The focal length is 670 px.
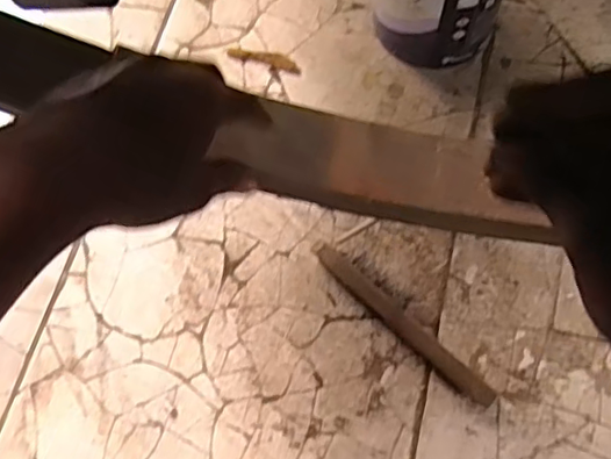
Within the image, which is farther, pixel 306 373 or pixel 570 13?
pixel 570 13

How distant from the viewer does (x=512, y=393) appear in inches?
26.60

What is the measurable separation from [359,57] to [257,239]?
0.853 feet

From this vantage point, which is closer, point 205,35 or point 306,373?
point 306,373

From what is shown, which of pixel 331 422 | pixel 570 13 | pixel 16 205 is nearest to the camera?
pixel 16 205

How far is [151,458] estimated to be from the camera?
675mm

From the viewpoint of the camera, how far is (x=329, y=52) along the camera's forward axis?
81.1 centimetres

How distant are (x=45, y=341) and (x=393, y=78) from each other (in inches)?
19.00

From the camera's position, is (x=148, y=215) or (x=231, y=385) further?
(x=231, y=385)

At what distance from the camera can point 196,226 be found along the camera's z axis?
75.2cm

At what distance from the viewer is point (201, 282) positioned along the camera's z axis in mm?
732

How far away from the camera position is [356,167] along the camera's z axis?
1.594 ft

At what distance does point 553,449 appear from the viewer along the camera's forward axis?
654 millimetres

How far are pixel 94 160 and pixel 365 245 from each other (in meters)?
0.476

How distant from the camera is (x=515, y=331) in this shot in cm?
69.5

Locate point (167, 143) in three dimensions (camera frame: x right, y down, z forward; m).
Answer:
(-0.064, -0.040, 0.314)

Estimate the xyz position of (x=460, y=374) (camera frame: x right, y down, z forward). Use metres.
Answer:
(0.154, 0.143, 0.665)

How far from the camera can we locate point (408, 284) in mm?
715

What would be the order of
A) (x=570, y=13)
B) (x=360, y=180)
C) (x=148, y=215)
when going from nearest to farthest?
1. (x=148, y=215)
2. (x=360, y=180)
3. (x=570, y=13)

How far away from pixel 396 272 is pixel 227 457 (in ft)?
0.825

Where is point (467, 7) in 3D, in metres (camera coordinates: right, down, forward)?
(0.171, -0.234, 0.687)

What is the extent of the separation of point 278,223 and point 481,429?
29.9cm

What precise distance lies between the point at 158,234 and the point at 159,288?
0.197 feet
